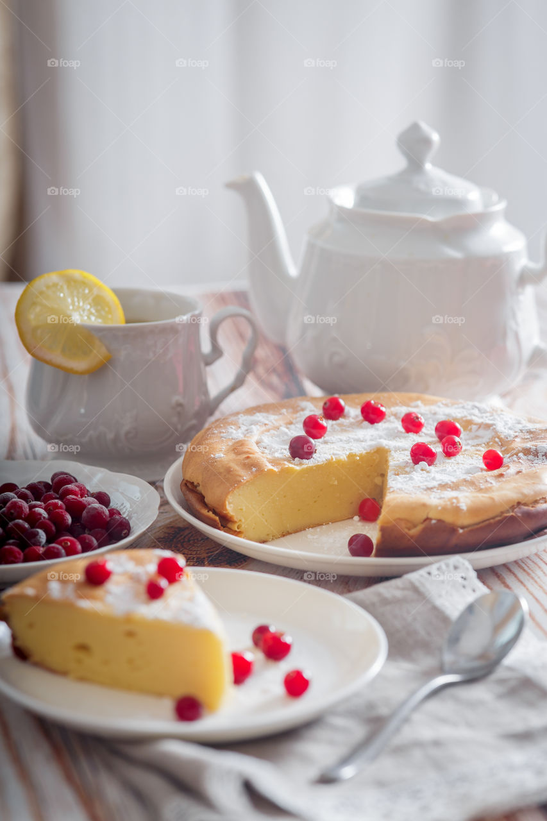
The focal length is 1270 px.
At full length, the teapot lid measures close to 8.0 centimetres.
The lemon slice located at (x=65, y=319) measures 5.5 centimetres across.
The real-world length of the white teacup comes to approximately 12.8 centimetres.
As far as I can tell, the metal spoon is 51.0 centimetres from the camera.
